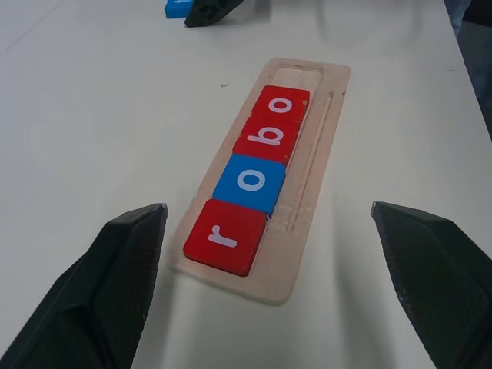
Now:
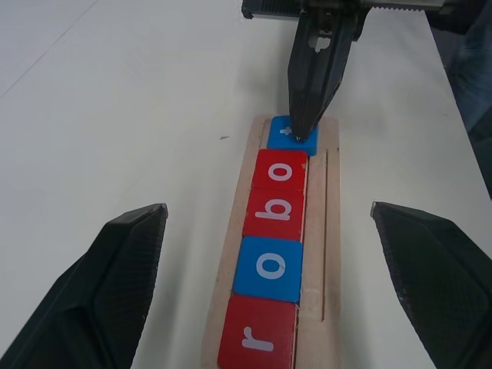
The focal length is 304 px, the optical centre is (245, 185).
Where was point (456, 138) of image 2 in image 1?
[471, 101]
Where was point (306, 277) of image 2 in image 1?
[283, 196]
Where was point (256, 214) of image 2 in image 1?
[248, 137]
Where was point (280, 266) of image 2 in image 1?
[260, 181]
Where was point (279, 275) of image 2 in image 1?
[257, 188]
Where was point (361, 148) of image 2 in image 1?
[368, 98]
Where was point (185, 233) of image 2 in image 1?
[182, 151]
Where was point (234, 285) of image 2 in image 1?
[213, 191]
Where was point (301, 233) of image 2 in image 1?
[287, 158]
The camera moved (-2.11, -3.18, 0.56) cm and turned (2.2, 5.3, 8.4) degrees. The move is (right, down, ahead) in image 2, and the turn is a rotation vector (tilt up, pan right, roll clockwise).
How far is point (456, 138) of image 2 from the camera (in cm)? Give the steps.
In image 1: (471, 101)
Lens distortion: too large to triangulate
Estimated depth ≈ 18.3 cm
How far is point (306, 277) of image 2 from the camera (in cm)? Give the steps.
In image 1: (283, 196)
Lens distortion: small
Without the rotation = (283, 196) rotated by (-2.2, -5.3, -8.4) degrees = (257, 204)
Disparity in y = 204 - 277 = -73 px
Pixels from centre = 204 - 185 = 19 px
Depth = (focal length × move down - pixels from centre × move ahead) / disparity = (304 × (-3.18) - 19 × 0.56) / (-73) = (-966.72 - 10.64) / (-73) = -977.36 / (-73) = 13.4 cm
